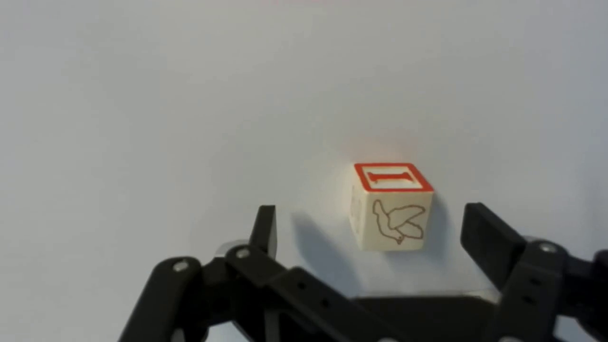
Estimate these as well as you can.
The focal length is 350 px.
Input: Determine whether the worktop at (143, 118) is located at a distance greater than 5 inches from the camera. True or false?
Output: true
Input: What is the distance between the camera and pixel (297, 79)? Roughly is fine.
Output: roughly 6 inches
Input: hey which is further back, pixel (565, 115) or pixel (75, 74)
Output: pixel (565, 115)
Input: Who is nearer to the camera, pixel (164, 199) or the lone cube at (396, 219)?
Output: the lone cube at (396, 219)
